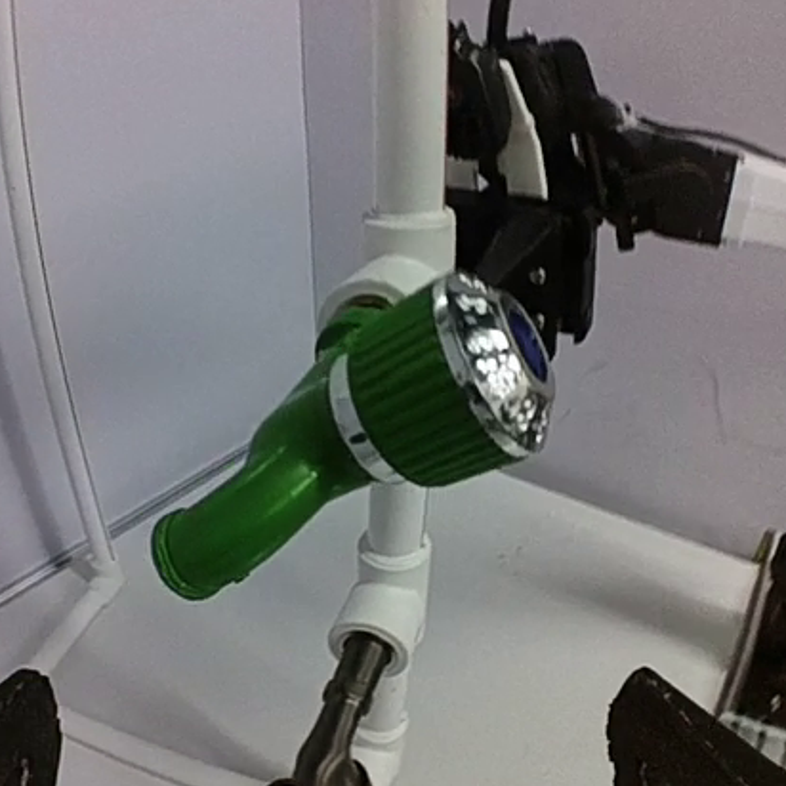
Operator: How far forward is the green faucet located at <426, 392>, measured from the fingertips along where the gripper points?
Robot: About 0.04 meters along the axis.
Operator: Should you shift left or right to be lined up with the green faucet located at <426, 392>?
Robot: Going by the photo, right.
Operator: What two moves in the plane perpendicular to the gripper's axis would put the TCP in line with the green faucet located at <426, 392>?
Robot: The gripper should go 0.01 meters right and 0.04 meters up.
